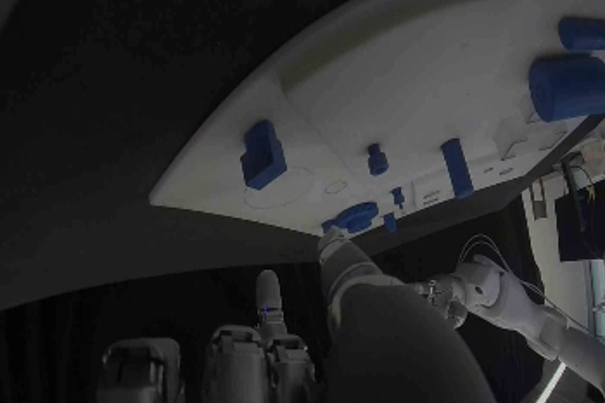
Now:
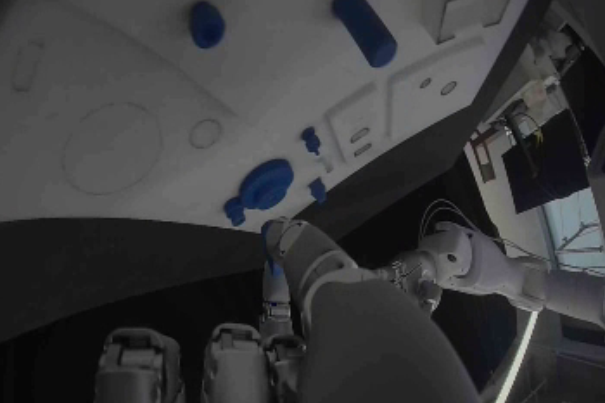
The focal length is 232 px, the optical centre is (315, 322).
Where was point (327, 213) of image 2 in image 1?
[389, 232]
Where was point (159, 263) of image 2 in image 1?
[259, 249]
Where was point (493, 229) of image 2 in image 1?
[536, 270]
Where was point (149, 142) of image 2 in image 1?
[302, 187]
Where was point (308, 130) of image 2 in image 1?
[397, 189]
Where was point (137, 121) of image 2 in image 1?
[302, 176]
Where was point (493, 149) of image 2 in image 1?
[548, 189]
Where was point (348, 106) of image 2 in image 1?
[429, 181]
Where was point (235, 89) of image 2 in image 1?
[369, 176]
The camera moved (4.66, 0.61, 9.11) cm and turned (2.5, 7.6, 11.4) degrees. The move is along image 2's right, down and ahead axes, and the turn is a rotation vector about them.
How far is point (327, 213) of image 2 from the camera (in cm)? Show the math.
In image 1: (389, 232)
Lens distortion: too large to triangulate
Estimated depth: about 46.6 cm
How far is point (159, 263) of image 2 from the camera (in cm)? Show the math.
In image 1: (259, 249)
Lens distortion: too large to triangulate
Estimated depth: about 25.2 cm
